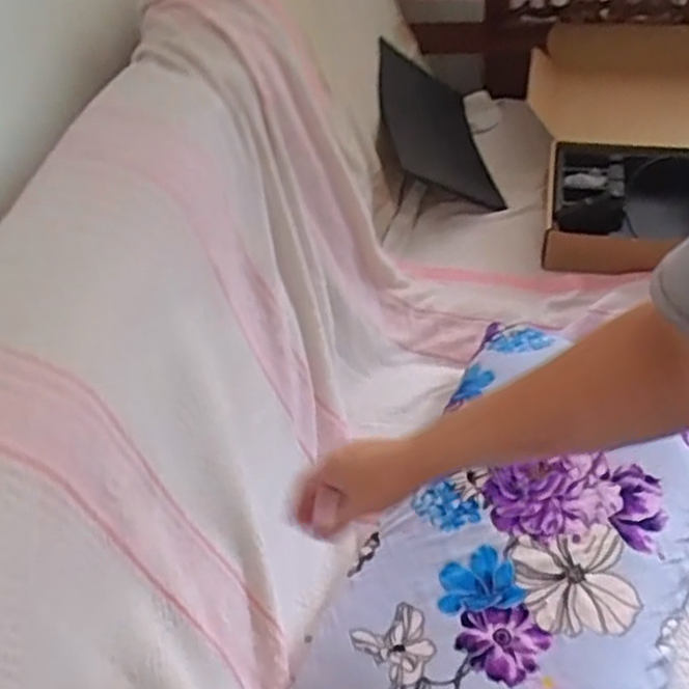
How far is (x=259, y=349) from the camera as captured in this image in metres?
0.89

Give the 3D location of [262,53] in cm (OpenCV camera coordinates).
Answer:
(-10.9, -38.4, 97.3)

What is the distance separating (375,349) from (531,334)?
238 millimetres

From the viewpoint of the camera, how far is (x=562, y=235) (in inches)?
47.57

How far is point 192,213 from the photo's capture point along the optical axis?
0.80 m

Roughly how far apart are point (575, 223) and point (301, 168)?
47.6 centimetres

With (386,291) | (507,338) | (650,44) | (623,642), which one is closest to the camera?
(623,642)

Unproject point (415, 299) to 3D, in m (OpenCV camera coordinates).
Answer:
(0.117, -0.075, 1.217)

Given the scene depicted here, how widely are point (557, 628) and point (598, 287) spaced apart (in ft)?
2.00

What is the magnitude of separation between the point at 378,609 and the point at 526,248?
2.514 ft

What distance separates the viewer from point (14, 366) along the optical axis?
0.57m

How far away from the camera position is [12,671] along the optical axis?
505mm

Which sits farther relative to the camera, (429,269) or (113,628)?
(429,269)

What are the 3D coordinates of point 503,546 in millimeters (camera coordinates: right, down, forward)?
(181, 229, 837)

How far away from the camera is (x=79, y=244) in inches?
27.26

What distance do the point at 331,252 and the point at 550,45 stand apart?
699 millimetres

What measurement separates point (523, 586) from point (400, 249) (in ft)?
2.15

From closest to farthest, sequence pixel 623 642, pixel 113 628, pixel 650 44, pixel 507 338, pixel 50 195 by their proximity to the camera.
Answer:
pixel 113 628 < pixel 50 195 < pixel 623 642 < pixel 507 338 < pixel 650 44

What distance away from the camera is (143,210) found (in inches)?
29.25

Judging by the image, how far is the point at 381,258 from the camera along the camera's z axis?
47.83 inches

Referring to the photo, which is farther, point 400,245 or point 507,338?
point 400,245

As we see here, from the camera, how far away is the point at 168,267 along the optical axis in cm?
75.6

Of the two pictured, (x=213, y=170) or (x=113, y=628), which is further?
(x=213, y=170)
